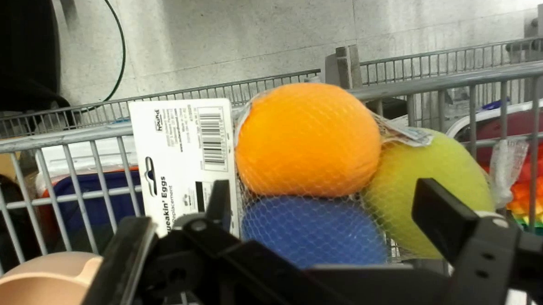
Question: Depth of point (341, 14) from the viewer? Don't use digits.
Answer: Eighty-nine centimetres

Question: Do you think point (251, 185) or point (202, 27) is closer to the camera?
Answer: Point (251, 185)

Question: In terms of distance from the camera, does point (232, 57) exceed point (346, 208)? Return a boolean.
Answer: True

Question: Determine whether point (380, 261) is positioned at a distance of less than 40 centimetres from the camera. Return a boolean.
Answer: True

